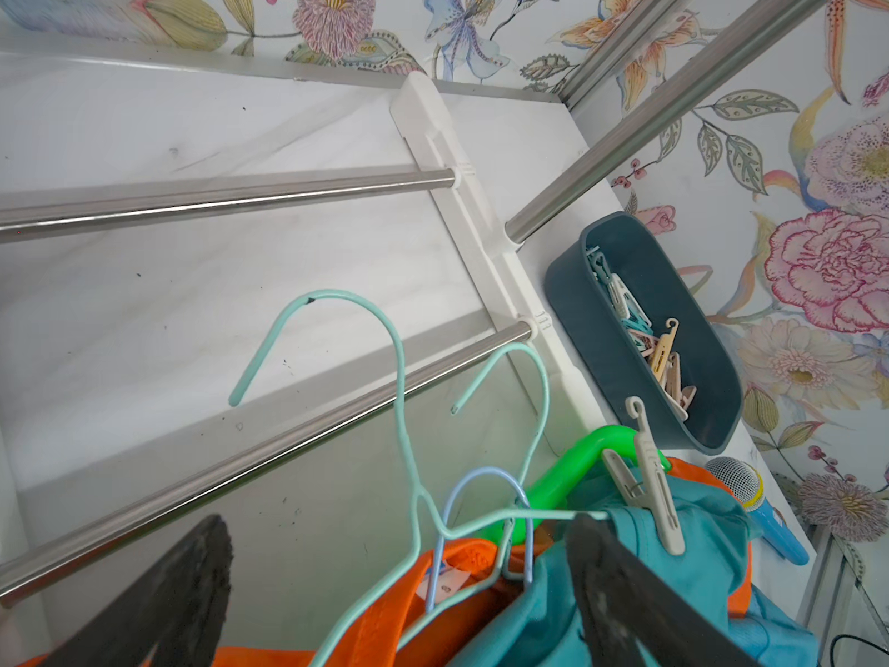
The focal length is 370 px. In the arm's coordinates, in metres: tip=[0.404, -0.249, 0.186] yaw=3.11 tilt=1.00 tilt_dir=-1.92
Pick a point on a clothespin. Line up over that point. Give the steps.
Clothespin: at (647, 494)
Spot straight below the gripper: (282, 527)
Error right in the image ~ 0.172 m
Error up in the image ~ 0.015 m
Image right, in the arm's axes = (cos(yaw), sin(yaw)) = (cos(3.11), sin(3.11)) = (-1.000, 0.032)
Image up, in the arm's axes = (-sin(yaw), cos(yaw)) = (-0.032, -1.000)
Move = error right * image right + error up * image up = 0.172 * (-1.000, 0.032) + 0.015 * (-0.032, -1.000) = (-0.172, -0.009) m
New position = tip + move = (0.404, -0.249) + (-0.172, -0.009) = (0.232, -0.258) m
Distance to move = sqrt((-0.172)**2 + (-0.009)**2) = 0.172 m
Lined up before moving (within 0.02 m)? 0.172 >= 0.02, so no
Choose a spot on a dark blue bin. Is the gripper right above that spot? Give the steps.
Dark blue bin: at (577, 295)
Spot straight below the gripper: (282, 527)
Error right in the image ~ 0.261 m
Error up in the image ~ 0.197 m
Image right, in the arm's axes = (cos(yaw), sin(yaw)) = (cos(3.11), sin(3.11)) = (-1.000, 0.032)
Image up, in the arm's axes = (-sin(yaw), cos(yaw)) = (-0.032, -1.000)
Move = error right * image right + error up * image up = 0.261 * (-1.000, 0.032) + 0.197 * (-0.032, -1.000) = (-0.267, -0.189) m
New position = tip + move = (0.404, -0.249) + (-0.267, -0.189) = (0.137, -0.438) m
Distance to move = sqrt((-0.267)**2 + (-0.189)**2) = 0.327 m
Lined up (within 0.02 m)? 0.327 >= 0.02, so no
